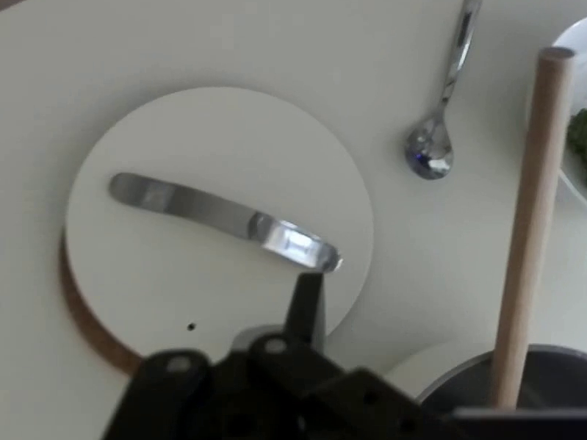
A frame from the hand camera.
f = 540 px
please estimate depth for the spot at (x=22, y=132)
About 392 mm from the camera.
How far away from the viewer does the spoon at (x=434, y=139) sit?
Maybe 404 mm.
Find which of the spot at (x=400, y=58) and the spot at (x=105, y=363) lies farther from the camera.
It's the spot at (x=400, y=58).
Kindly provide the distance between the spot at (x=200, y=275) and the spoon at (x=434, y=139).
Roughly 199 mm in a straight line.
Estimate depth: the spot at (x=141, y=253).
About 373 mm.
Could you estimate how far the spot at (x=325, y=248) is from the camera?
Its depth is about 379 mm.
